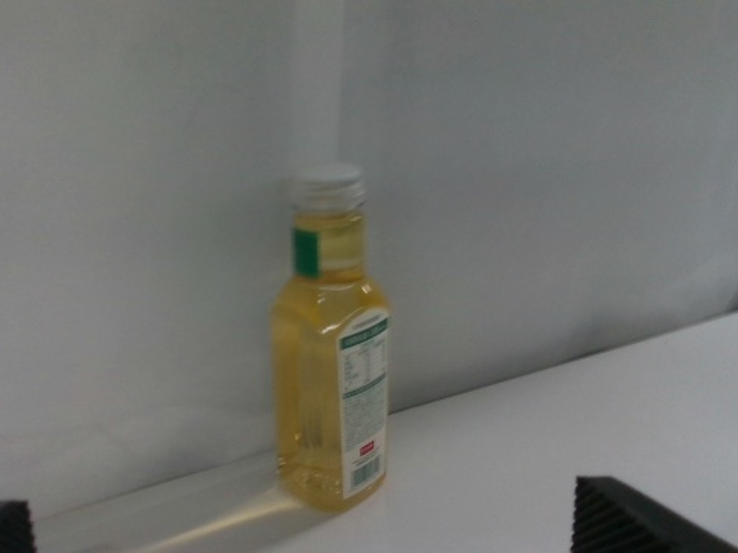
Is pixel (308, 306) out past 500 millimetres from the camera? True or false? False
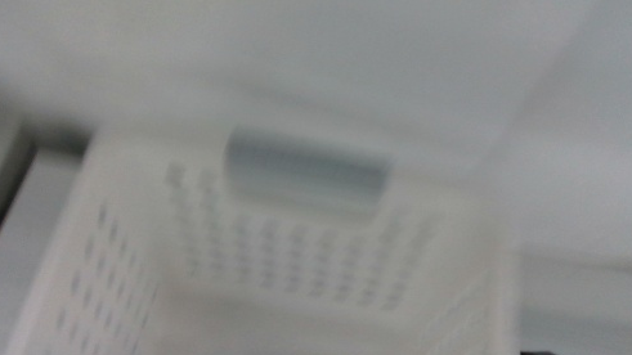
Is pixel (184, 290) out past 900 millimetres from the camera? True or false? False
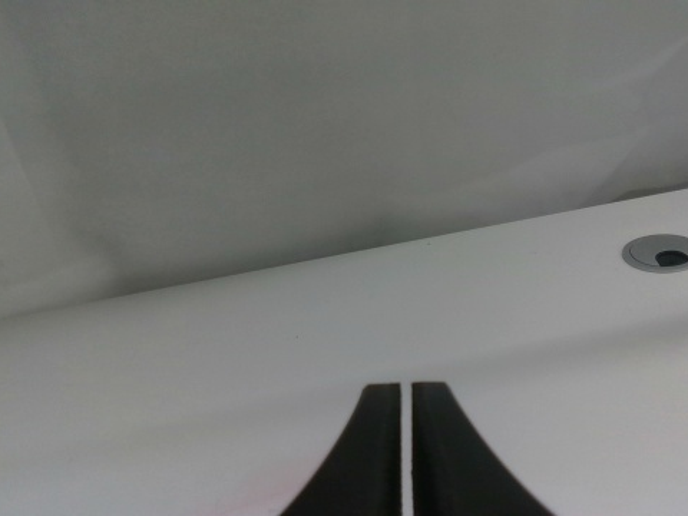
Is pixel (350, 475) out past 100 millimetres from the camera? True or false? False
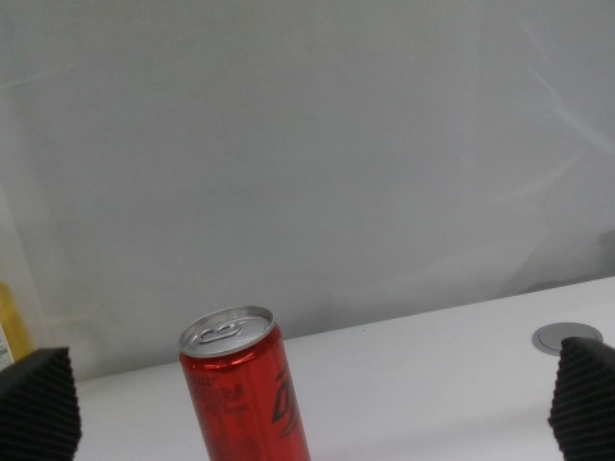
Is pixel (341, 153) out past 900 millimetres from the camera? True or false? False
